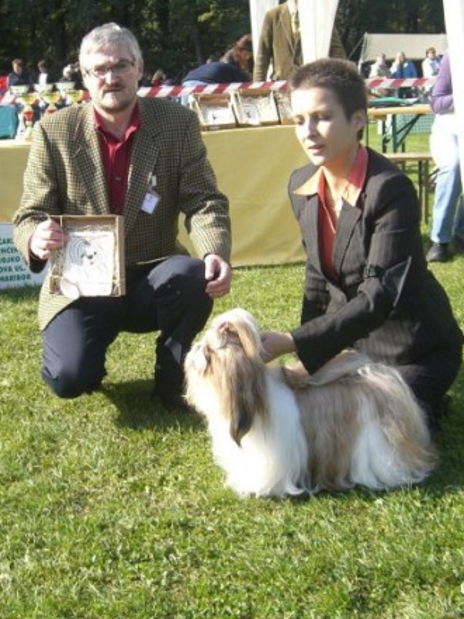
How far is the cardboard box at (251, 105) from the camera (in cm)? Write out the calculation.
Edges: (232, 107), (277, 107)
True span: about 27.6 cm
Span in pixels = 277 - 232 = 45 px
Focal length: about 960 px
Distance from the camera = focal length * true span / span in pixels = 960 * 27.6 / 45 = 588.8 cm
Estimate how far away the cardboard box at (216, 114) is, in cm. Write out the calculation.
Edges: (191, 108), (233, 108)
True span: about 26.0 cm
Span in pixels = 233 - 191 = 42 px
Distance from the camera = focal length * true span / span in pixels = 960 * 26.0 / 42 = 594.3 cm
